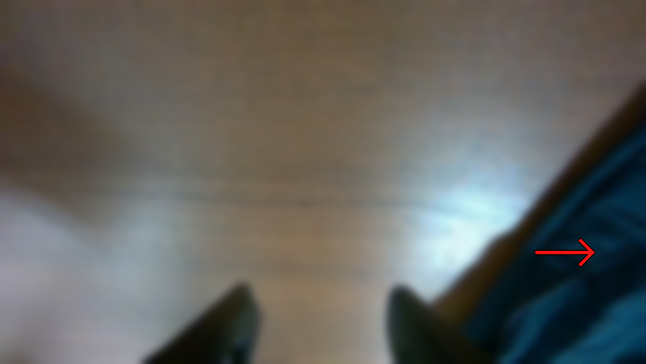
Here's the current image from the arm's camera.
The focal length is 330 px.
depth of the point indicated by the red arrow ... 0.190 metres.
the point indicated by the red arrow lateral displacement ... Right by 0.159 metres.
